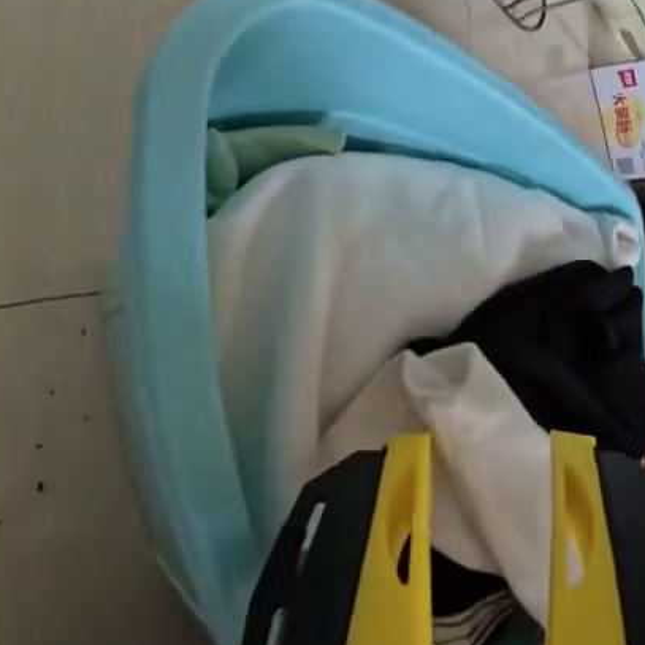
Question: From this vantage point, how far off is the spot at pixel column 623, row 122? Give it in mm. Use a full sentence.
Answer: The range from the camera to the spot at pixel column 623, row 122 is 1077 mm.

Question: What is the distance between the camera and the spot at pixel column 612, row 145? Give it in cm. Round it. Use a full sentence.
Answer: The distance between the lens and the spot at pixel column 612, row 145 is 115 cm.

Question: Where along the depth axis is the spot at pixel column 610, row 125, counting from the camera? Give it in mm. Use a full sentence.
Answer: The z-distance from the camera to the spot at pixel column 610, row 125 is 1109 mm.

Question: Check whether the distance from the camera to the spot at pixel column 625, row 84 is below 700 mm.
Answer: Nope.

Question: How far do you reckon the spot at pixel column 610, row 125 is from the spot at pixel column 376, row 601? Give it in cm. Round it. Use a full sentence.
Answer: Measured in 3D, the distance from the spot at pixel column 610, row 125 to the spot at pixel column 376, row 601 is 148 cm.

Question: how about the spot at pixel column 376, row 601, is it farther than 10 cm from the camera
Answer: Nope.

